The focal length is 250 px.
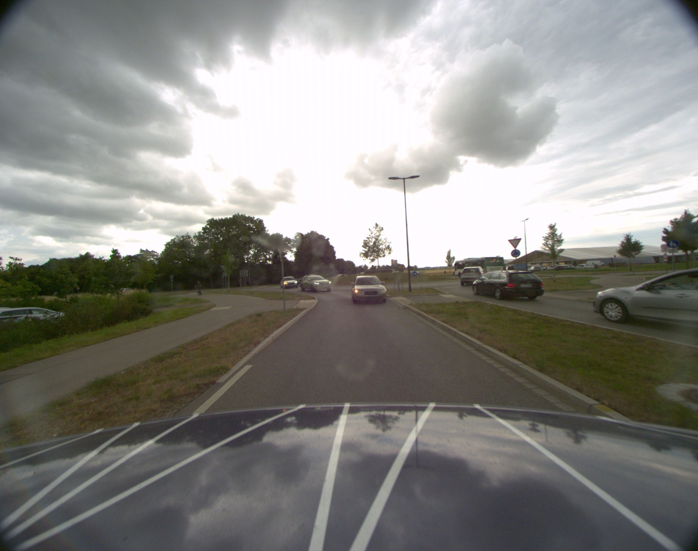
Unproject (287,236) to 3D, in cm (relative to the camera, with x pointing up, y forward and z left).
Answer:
(1045, 6752, 1657)

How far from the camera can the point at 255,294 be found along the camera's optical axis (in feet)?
75.8

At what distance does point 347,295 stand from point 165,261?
196 ft

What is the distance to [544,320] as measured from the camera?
7459mm

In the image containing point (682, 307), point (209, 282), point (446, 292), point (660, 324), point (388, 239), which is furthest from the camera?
point (209, 282)

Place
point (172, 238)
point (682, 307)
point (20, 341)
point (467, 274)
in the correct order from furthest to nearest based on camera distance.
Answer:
point (172, 238) → point (467, 274) → point (20, 341) → point (682, 307)

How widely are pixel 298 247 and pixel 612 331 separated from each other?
6192 centimetres

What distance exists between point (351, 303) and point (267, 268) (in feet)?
167

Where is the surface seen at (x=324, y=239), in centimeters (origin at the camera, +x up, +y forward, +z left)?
(1046, 7231, 717)

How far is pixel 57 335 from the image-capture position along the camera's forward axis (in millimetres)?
9422

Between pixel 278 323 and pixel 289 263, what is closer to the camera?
pixel 278 323

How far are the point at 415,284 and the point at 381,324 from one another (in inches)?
785

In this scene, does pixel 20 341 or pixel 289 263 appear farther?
pixel 289 263

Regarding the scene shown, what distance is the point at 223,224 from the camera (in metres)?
56.0

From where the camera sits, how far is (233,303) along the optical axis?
53.7ft

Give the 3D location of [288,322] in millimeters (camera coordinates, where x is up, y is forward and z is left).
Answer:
(-1564, 8397, 2028)

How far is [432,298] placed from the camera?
1484 cm

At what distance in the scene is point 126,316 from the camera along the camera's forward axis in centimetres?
1179

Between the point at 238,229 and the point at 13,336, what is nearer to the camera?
the point at 13,336

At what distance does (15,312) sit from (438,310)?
30598mm

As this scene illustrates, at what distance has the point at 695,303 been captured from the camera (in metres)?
5.07

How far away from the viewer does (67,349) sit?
6.71 m

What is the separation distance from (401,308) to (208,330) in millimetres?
7930
